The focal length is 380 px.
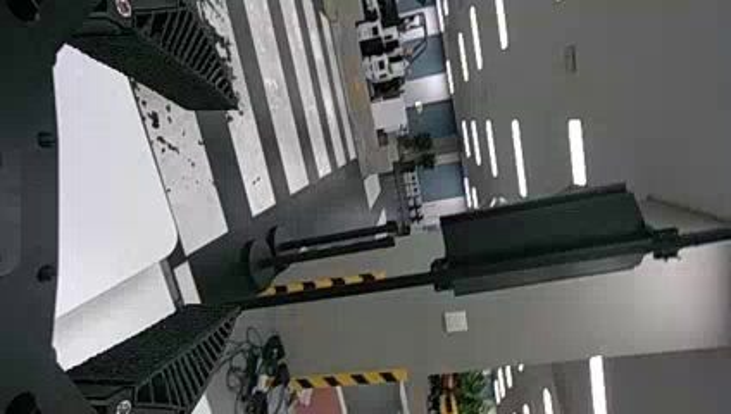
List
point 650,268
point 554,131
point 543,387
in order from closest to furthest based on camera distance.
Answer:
point 650,268 → point 554,131 → point 543,387

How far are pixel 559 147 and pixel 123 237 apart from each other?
4600mm

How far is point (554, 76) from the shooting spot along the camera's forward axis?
13.349ft

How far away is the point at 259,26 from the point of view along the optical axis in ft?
9.979

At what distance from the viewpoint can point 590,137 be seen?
3.446 m

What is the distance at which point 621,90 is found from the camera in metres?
2.803

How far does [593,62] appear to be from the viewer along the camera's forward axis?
3.158 metres

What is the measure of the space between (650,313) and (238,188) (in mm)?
2490

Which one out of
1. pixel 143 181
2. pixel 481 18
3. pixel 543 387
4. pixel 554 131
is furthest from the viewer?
pixel 481 18

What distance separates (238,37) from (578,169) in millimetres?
3336

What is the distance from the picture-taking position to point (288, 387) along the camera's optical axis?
2420 mm

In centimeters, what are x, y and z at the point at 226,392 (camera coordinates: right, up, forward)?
(-71.2, -92.1, 182.9)

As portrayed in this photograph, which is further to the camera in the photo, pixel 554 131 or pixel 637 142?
pixel 554 131

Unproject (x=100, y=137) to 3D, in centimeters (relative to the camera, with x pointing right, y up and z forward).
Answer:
(-34.9, 8.8, 47.8)

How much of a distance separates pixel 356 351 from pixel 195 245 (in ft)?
3.851

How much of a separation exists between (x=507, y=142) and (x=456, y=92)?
6612 mm

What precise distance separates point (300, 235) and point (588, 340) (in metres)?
2.215

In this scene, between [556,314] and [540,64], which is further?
[540,64]

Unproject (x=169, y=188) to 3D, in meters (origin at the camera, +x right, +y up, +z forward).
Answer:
(-0.915, 0.075, 1.691)

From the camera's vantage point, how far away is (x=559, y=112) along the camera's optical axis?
13.527 feet

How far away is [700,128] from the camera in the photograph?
2.083 meters

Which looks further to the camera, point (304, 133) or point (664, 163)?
point (304, 133)

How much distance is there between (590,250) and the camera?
4.240ft
